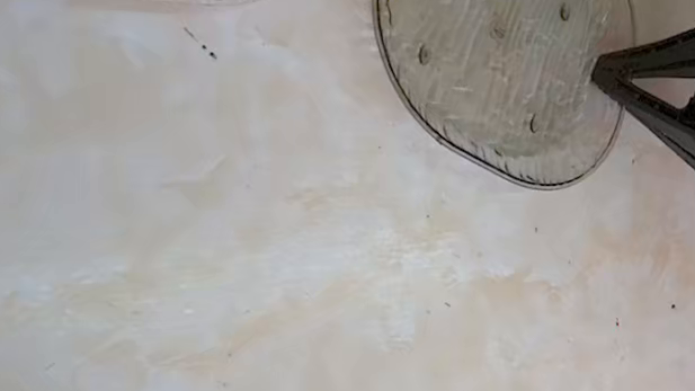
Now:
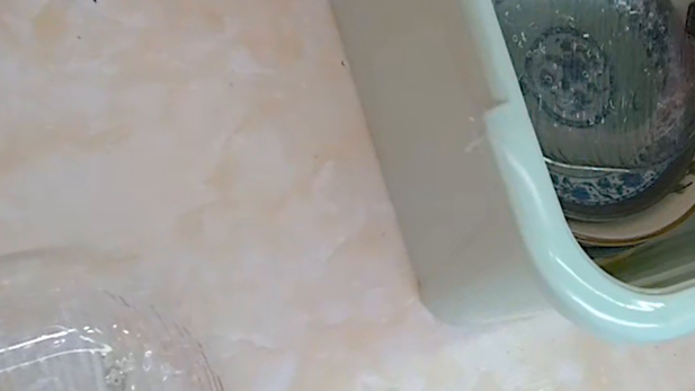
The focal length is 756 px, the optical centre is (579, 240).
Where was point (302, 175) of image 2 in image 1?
out of view
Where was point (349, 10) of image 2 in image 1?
out of view
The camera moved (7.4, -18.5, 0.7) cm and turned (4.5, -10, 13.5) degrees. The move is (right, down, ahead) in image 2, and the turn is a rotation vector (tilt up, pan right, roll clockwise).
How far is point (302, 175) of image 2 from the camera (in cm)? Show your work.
In image 1: out of view, so can't triangulate
Depth by eye ≈ 38.1 cm
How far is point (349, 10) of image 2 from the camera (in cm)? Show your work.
In image 1: out of view, so can't triangulate
Depth by eye ≈ 37.5 cm
